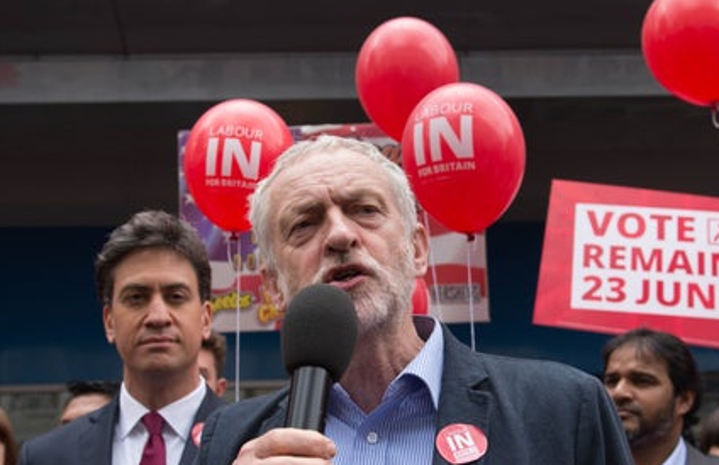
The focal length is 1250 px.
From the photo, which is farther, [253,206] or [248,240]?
[248,240]

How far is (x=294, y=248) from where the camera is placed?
81.2 inches

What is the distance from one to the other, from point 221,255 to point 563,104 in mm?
3366

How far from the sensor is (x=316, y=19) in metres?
7.51

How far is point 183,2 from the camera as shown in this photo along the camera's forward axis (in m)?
7.40

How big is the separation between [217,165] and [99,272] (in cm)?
91

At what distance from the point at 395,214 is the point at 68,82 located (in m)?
6.08

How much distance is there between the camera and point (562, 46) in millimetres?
7772

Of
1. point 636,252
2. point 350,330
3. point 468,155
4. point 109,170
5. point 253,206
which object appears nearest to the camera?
point 350,330

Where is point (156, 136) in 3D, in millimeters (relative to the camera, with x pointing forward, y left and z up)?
(8730, 1406, 664)

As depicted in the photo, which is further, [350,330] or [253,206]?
[253,206]

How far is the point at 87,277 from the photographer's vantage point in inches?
365

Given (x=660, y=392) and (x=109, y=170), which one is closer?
(x=660, y=392)

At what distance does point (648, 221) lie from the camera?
490cm

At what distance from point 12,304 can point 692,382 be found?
621cm

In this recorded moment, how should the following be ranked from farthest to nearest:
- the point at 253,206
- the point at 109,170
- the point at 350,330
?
the point at 109,170 > the point at 253,206 > the point at 350,330

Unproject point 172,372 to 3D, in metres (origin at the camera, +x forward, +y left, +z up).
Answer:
(3.32, 0.50, -0.37)

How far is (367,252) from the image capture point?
6.59 ft

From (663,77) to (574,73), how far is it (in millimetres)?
2977

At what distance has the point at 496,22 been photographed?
753cm

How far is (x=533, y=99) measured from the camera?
7735 millimetres

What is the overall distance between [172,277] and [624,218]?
2170 millimetres

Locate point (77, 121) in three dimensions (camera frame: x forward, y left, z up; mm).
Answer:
(8068, 1808, 710)
